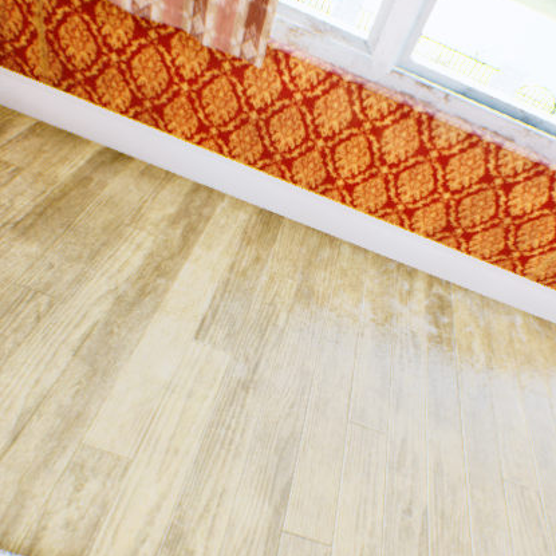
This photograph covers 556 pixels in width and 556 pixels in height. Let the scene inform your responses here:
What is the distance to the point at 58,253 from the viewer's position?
145 centimetres

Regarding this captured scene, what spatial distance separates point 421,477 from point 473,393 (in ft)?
1.46

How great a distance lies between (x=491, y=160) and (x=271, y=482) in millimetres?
1337

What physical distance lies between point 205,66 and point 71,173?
0.66m

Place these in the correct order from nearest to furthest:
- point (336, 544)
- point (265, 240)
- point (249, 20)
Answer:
point (336, 544)
point (249, 20)
point (265, 240)

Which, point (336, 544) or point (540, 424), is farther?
point (540, 424)

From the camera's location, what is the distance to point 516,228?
1707 millimetres

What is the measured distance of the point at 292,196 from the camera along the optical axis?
185 cm

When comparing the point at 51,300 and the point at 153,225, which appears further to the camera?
the point at 153,225

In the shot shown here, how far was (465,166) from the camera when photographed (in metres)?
1.60

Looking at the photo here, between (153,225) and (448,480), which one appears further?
(153,225)

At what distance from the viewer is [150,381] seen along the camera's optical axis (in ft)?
4.04

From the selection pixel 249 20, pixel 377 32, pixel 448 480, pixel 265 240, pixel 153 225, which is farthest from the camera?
pixel 265 240

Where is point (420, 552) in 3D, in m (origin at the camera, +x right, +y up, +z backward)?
(0.39, -0.74, -1.10)

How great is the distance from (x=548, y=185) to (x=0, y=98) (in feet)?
7.22

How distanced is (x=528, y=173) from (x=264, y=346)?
115 cm

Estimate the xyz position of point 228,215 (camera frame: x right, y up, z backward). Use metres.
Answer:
(-0.20, 0.26, -1.83)

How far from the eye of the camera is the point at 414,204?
1.75 meters

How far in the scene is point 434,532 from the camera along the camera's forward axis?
1.15 metres

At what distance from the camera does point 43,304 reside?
1309 mm

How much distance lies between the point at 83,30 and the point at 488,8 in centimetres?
4186

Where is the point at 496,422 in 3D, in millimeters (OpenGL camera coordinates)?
(784, -521, -1468)

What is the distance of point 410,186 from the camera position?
5.58 ft
